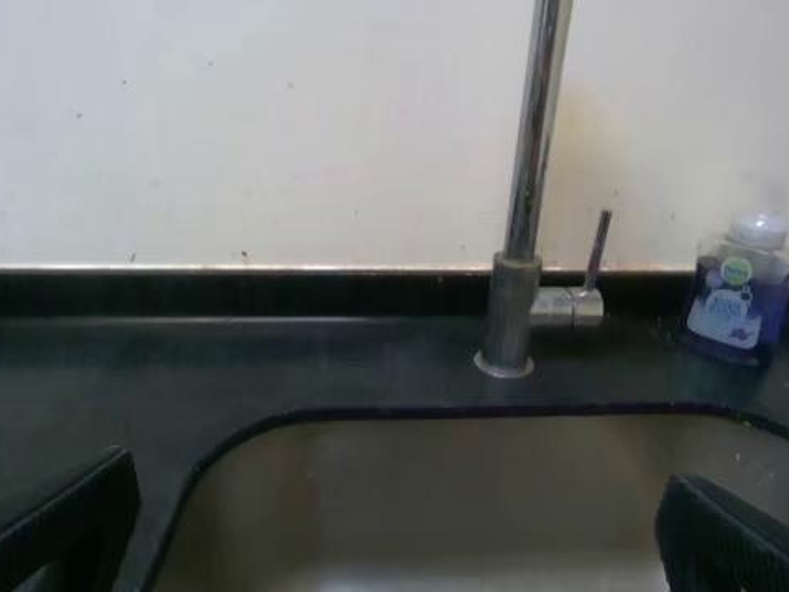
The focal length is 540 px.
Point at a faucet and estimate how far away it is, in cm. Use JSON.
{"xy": [525, 305], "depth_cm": 36.0}
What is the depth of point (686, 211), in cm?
43.9
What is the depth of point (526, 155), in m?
0.33
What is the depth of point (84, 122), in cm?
37.9
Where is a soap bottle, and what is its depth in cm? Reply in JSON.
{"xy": [748, 265], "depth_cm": 38.2}
